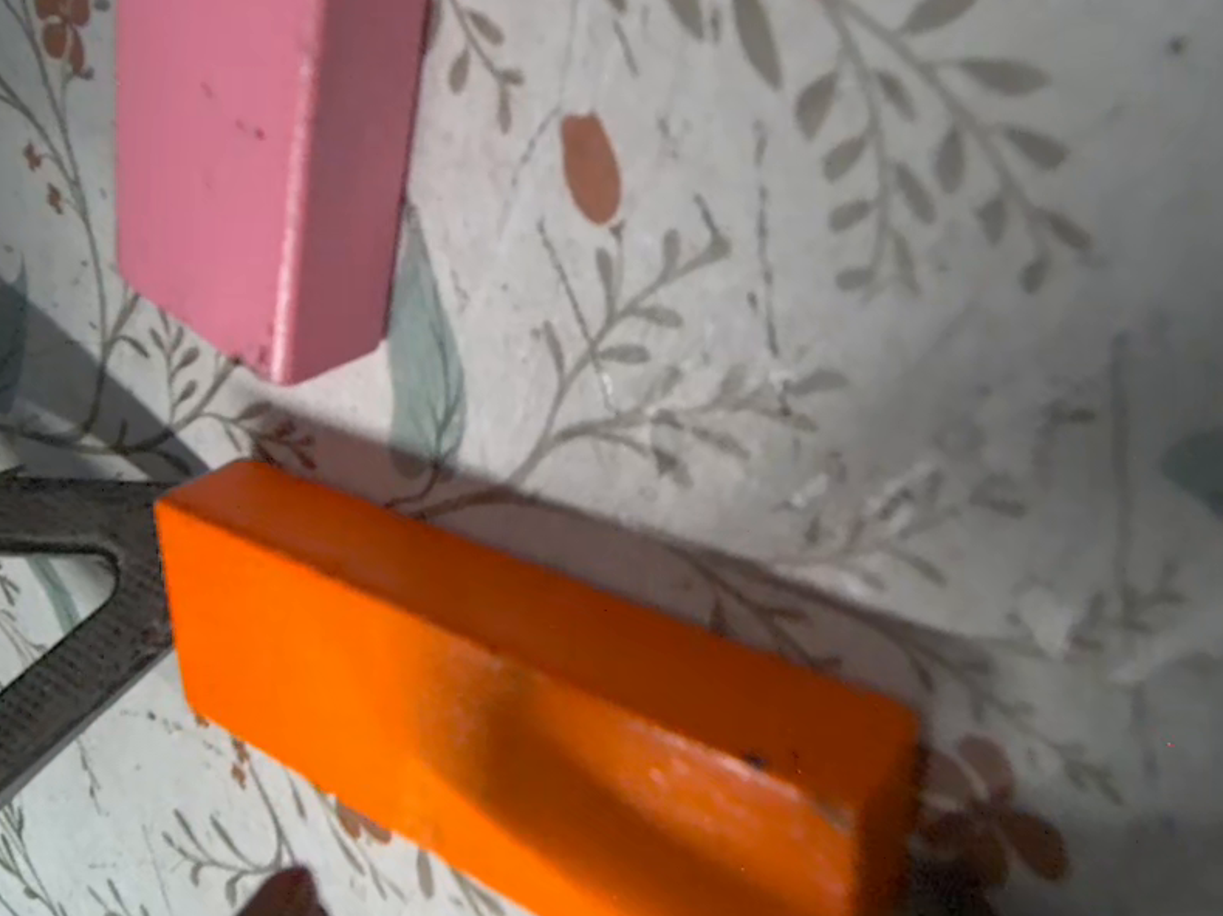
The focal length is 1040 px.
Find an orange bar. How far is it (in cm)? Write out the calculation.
Position in the image: (652, 780)
Edge pixels: (468, 874), (584, 583)
Span in pixels = sqrt((584 - 468)**2 + (874 - 583)**2) = 313 px
True span ~ 2.9 cm
Distance = focal length * true span / span in pixels = 1040 * 2.9 / 313 = 9.6 cm
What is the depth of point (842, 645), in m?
0.093
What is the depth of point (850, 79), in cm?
8.0
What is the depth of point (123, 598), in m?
0.136
